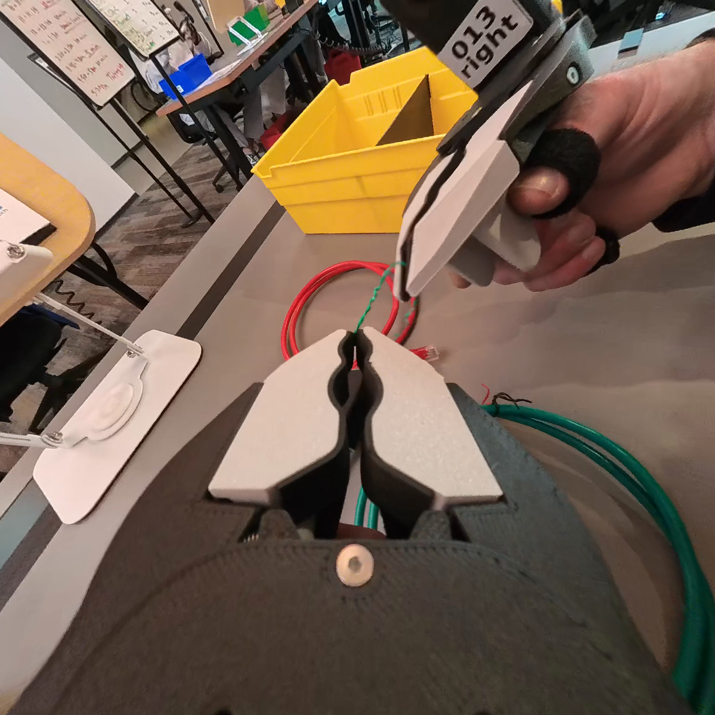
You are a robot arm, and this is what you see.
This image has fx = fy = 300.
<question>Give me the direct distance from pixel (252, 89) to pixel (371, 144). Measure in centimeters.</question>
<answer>approx. 199.7 centimeters</answer>
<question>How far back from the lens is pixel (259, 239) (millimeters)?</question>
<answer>approx. 484 millimeters</answer>
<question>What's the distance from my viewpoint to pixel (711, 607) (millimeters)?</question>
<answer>approx. 130 millimeters</answer>
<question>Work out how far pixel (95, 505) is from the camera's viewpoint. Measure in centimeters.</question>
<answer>approx. 31.0 centimeters</answer>
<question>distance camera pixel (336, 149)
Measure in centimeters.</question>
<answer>approx. 45.6 centimeters</answer>
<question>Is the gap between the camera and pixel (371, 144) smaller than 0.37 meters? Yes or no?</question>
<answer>no</answer>
